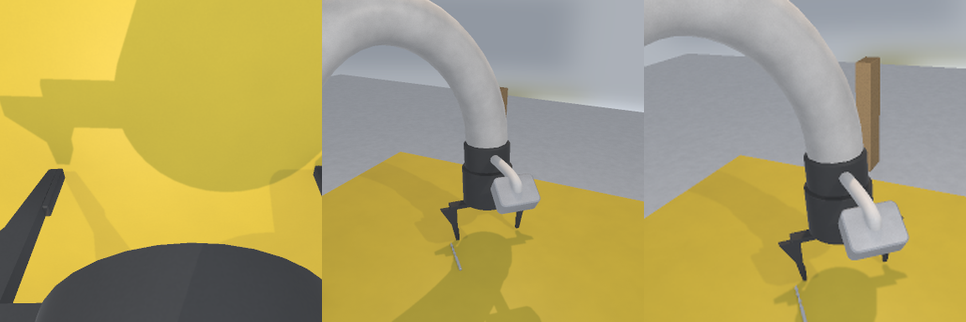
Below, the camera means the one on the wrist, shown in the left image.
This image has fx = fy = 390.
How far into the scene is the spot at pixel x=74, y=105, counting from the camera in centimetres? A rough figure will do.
~14 centimetres
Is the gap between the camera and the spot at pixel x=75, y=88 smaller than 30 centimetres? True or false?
true
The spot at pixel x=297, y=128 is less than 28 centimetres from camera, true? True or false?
true
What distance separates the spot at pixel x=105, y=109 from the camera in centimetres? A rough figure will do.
~14 centimetres
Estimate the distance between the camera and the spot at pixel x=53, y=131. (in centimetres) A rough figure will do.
~15 centimetres
